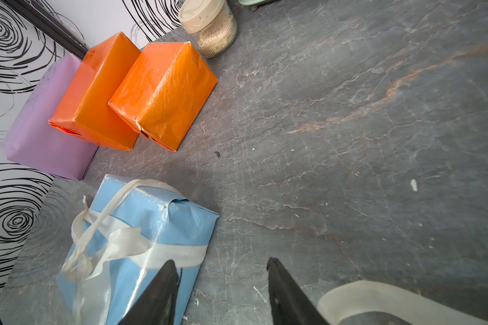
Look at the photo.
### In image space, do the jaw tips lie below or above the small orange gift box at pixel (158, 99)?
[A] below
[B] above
[A]

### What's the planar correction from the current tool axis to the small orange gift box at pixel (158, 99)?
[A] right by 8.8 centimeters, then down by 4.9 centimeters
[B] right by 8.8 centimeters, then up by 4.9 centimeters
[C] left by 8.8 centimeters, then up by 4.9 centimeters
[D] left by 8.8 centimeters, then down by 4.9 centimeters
[C]

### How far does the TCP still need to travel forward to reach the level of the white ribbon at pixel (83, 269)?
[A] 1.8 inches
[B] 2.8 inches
[A]

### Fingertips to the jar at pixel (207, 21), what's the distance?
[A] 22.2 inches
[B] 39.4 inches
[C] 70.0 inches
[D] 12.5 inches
[D]

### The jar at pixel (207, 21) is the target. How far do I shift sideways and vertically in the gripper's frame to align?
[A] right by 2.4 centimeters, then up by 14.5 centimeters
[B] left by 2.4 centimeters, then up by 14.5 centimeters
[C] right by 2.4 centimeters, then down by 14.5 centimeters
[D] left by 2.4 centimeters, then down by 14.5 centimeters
[B]

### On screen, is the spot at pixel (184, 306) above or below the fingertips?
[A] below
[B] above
[A]

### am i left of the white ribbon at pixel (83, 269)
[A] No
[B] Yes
[A]

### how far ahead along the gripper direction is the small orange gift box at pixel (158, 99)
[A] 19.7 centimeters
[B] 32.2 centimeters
[A]

